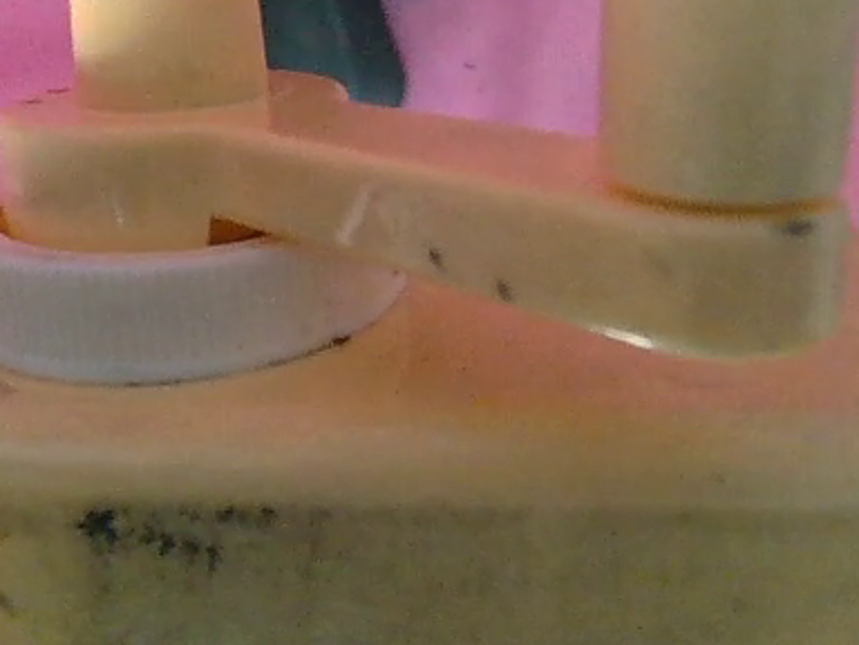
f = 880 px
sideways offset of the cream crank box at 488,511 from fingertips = right 0.3 centimeters
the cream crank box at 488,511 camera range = 5.5 centimeters
